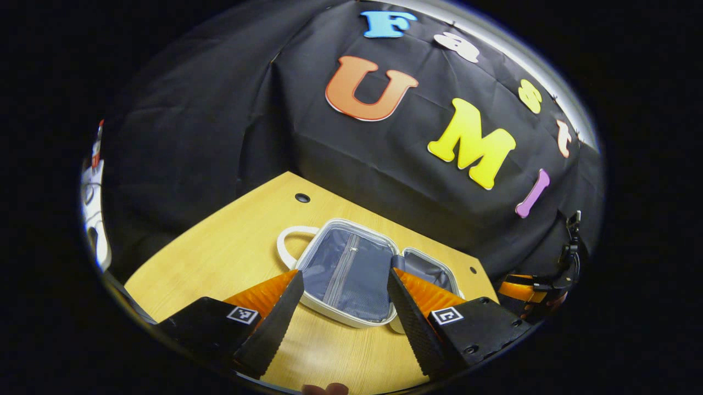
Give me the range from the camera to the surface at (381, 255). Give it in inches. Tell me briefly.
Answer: The surface at (381, 255) is at a depth of 15.3 inches.
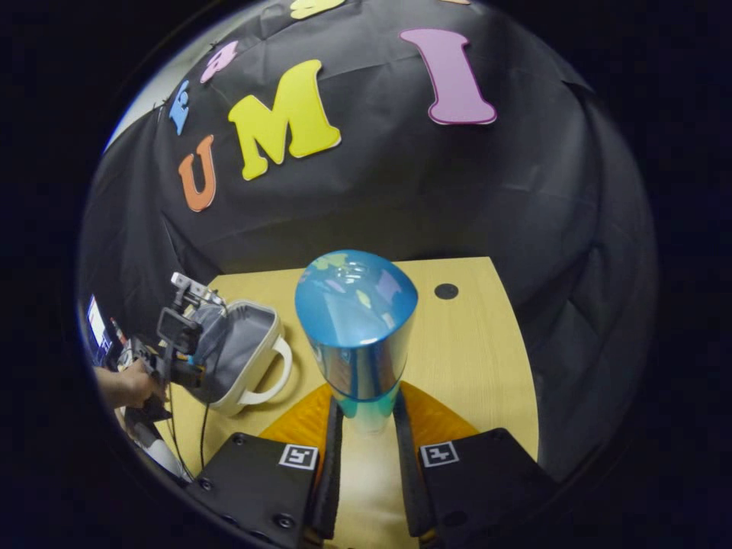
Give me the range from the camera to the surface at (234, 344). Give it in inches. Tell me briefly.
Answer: The surface at (234, 344) is at a depth of 19.8 inches.
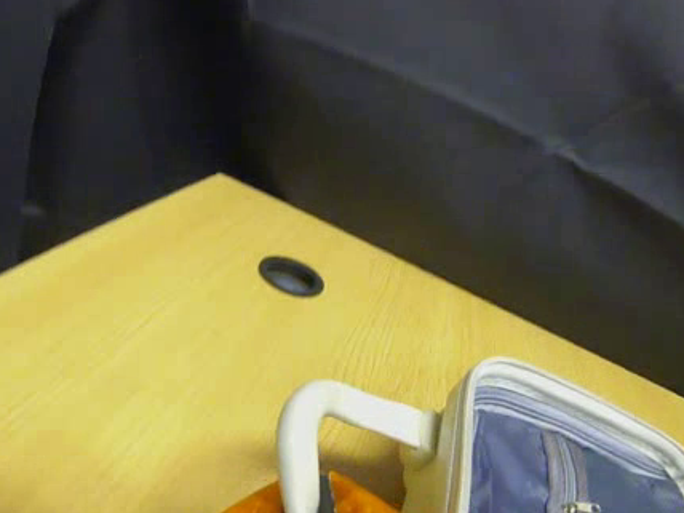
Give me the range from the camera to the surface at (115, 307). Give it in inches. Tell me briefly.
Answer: The surface at (115, 307) is at a depth of 9.7 inches.
